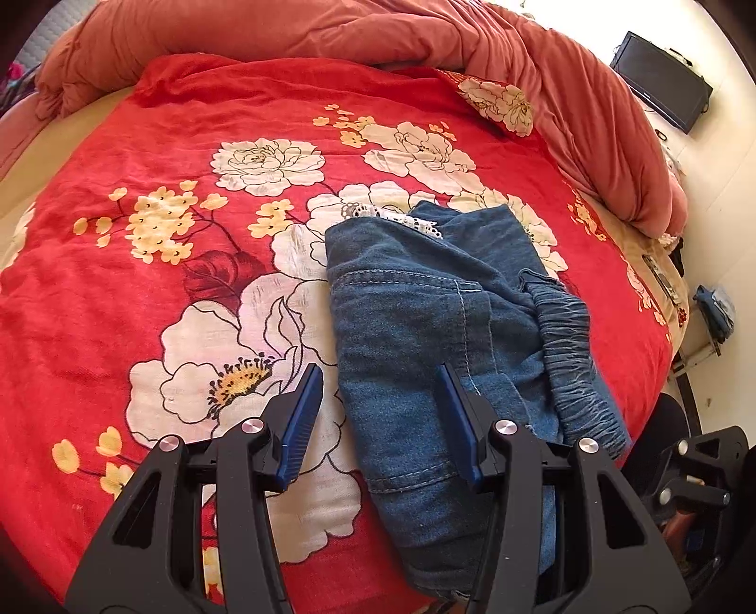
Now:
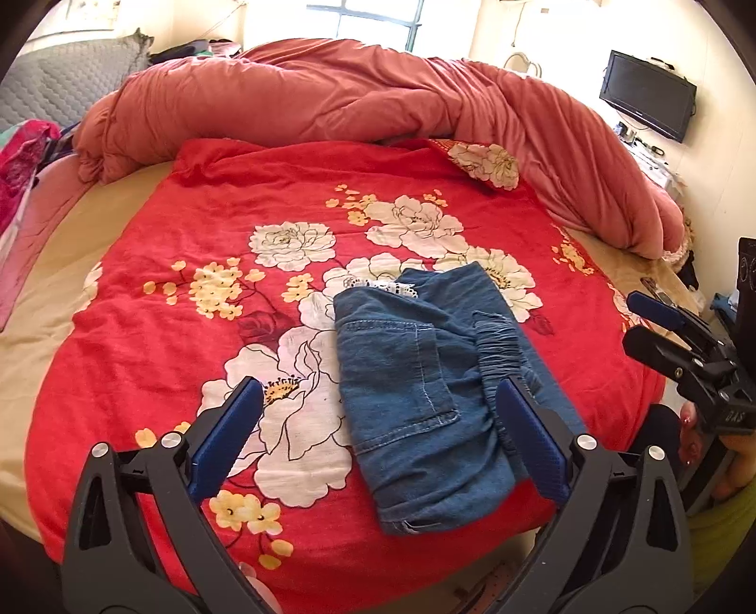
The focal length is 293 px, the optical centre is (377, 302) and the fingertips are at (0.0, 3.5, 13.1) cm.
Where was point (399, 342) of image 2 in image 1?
[436, 311]
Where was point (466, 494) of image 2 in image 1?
[541, 546]
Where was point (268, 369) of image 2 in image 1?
[223, 343]
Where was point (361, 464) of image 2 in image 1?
[381, 509]
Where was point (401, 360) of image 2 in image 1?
[439, 340]
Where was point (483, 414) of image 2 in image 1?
[556, 428]
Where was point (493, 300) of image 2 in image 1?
[528, 256]
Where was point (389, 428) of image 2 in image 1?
[430, 458]
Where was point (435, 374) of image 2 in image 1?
[486, 363]
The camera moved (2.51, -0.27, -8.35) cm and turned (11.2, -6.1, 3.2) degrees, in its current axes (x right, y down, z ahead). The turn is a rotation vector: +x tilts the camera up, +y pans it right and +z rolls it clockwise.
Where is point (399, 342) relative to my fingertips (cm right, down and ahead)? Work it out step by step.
Match in image 1: (436, 311)
Lens distortion: small
With the camera's turn undone = (436, 311) rotated by (-11.2, 6.1, -3.2) degrees = (473, 366)
Disparity in x = 473 - 399 = 74 px
Pixels from centre = 473 - 377 = 96 px
Depth = (focal length × move right - pixels from centre × move ahead) / disparity = (293 × 2.51 - 96 × (-8.35)) / 74 = (735.43 - (-801.6)) / 74 = 1537.03 / 74 = 20.8 cm
Right of the camera = (x - centre x) × depth / focal length = (399 - 377) × 20.8 / 293 = 1.6 cm
Down from the camera = (y - centre y) × depth / focal length = (342 - 302) × 20.8 / 293 = 2.8 cm
From the fingertips = (right, down, depth) - fingertips = (1.6, 2.8, 20.8) - (0.0, 3.5, 13.1) = (1.6, -0.7, 7.7) cm
Is that point where the fingertips would close? no
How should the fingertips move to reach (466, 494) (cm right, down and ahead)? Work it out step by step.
Match in image 1: (541, 546)
Lens distortion: too large to triangulate
Depth by eye ≈ 13.0 cm
Right of the camera ≈ 4.9 cm
Down from the camera ≈ 10.6 cm
From the fingertips = (right, down, depth) - fingertips = (4.9, 10.6, 13.0) - (0.0, 3.5, 13.1) = (4.9, 7.1, -0.1) cm
Is that point where the fingertips would close? no
